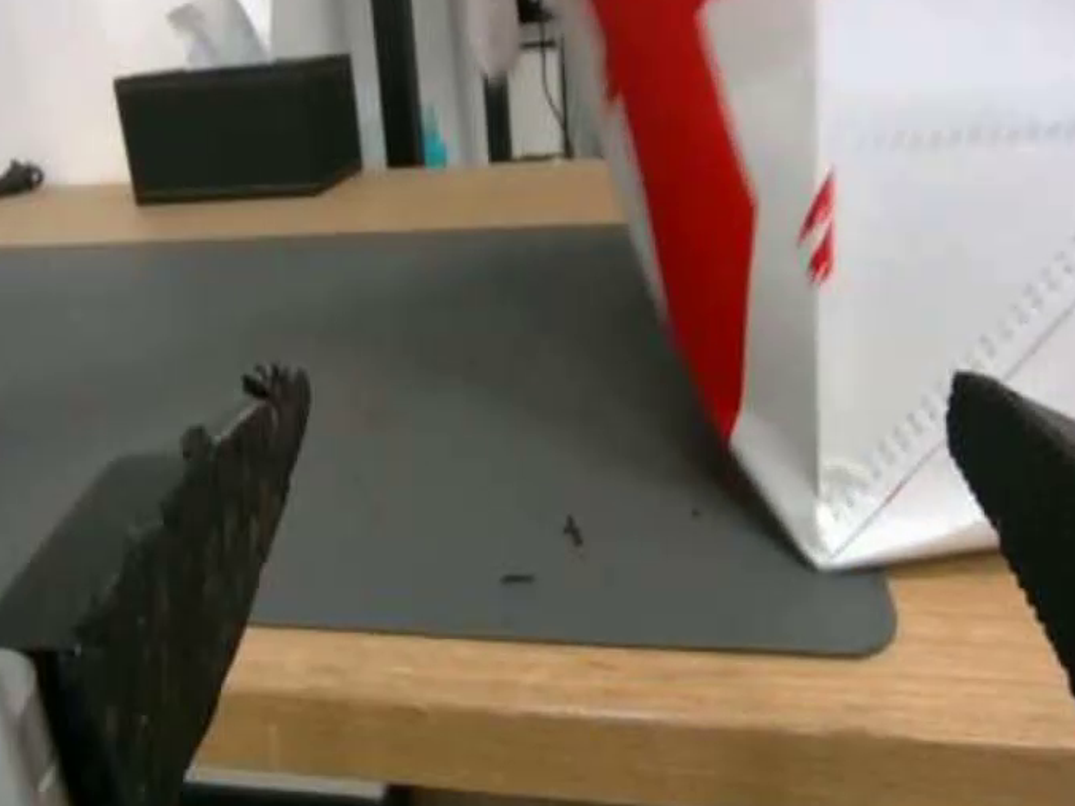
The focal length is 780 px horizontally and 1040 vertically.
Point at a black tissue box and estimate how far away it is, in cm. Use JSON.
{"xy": [260, 129], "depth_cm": 75.3}
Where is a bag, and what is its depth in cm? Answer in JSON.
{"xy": [964, 97], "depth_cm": 20.9}
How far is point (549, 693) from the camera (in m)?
0.223
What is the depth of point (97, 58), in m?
0.902
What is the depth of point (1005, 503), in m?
0.111
